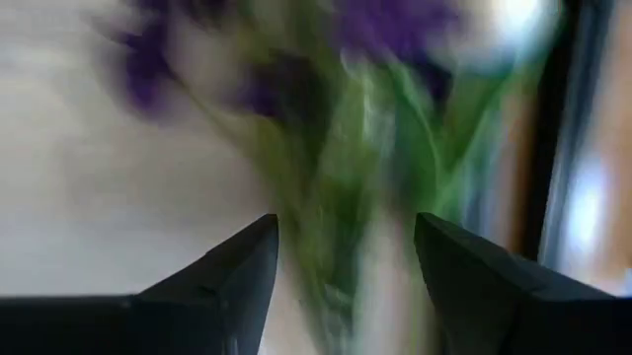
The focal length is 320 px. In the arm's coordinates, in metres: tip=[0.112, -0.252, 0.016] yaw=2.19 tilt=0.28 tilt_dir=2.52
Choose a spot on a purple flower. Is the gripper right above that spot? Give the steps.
Purple flower: at (395, 29)
Going straight down, the gripper lands at: (324, 205)
Offset right in the picture ≈ 0.026 m
Offset up in the picture ≈ 0.067 m
Picture right, in the arm's axes = (cos(yaw), sin(yaw)) = (cos(2.19), sin(2.19)) = (-0.580, 0.814)
Picture up, in the arm's axes = (-sin(yaw), cos(yaw)) = (-0.814, -0.580)
Move = offset right · picture right + offset up · picture up = 0.026 · (-0.580, 0.814) + 0.067 · (-0.814, -0.580) = (-0.070, -0.018) m
Goal = tip + move = (0.112, -0.252) + (-0.070, -0.018) = (0.042, -0.270) m
Length of the move = √((-0.070)² + (-0.018)²) = 0.072 m
Lined up (within 0.02 m)? 0.072 ≥ 0.02, so no
